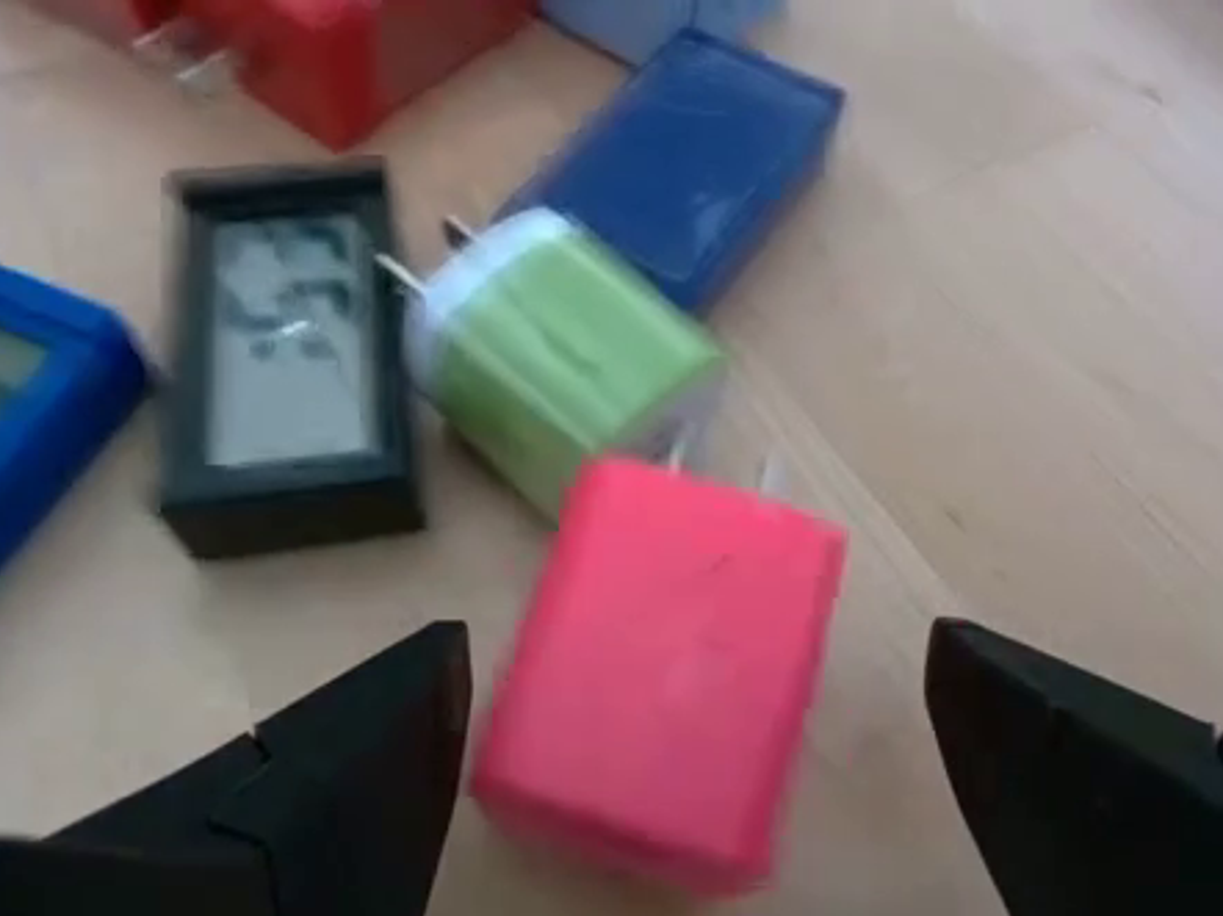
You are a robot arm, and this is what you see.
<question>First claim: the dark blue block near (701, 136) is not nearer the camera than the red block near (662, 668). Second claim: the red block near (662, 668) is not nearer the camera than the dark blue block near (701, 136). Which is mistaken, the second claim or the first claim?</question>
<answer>the second claim</answer>
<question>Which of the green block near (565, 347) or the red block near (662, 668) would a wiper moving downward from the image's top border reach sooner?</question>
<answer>the green block</answer>
